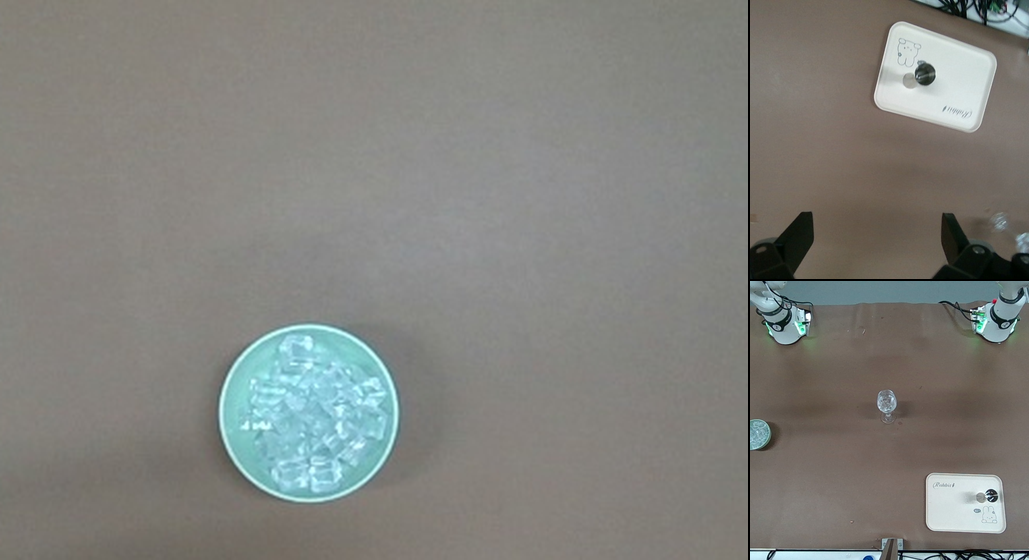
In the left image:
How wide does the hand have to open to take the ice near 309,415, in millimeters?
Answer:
Best guess: 107 mm.
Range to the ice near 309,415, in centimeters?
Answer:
61.9 cm from the camera.
